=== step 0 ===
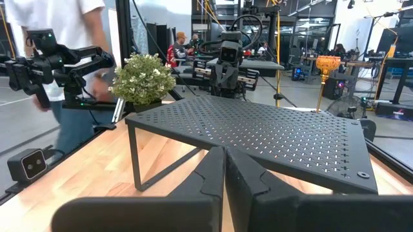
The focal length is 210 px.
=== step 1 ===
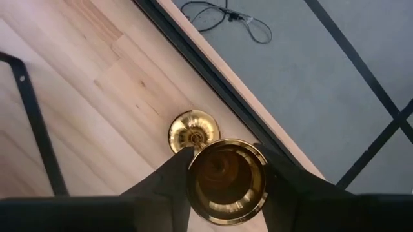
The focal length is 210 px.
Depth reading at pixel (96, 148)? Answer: It's about 0.27 meters away.
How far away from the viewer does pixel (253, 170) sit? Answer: The camera is 0.09 meters from pixel (253, 170).
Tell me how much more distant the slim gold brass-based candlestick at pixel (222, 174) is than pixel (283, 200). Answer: It's 0.02 meters farther away.
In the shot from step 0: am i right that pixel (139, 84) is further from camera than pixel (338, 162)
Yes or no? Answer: Yes
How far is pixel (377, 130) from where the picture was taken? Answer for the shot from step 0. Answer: Looks like 2.96 meters.
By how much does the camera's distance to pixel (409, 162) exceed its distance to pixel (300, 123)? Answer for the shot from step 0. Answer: Pixel (409, 162) is farther by 1.78 meters.
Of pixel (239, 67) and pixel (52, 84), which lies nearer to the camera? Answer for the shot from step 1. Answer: That's pixel (52, 84).
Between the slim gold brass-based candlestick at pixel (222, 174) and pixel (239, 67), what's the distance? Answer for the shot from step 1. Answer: It's about 1.14 meters.
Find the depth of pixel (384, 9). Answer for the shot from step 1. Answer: Estimated at 1.34 meters.
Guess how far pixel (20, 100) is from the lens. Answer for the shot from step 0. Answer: About 3.68 meters from the camera.
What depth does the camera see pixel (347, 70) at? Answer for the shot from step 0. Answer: Close to 4.51 meters.
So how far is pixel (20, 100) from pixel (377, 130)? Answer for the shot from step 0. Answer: Roughly 5.82 meters.
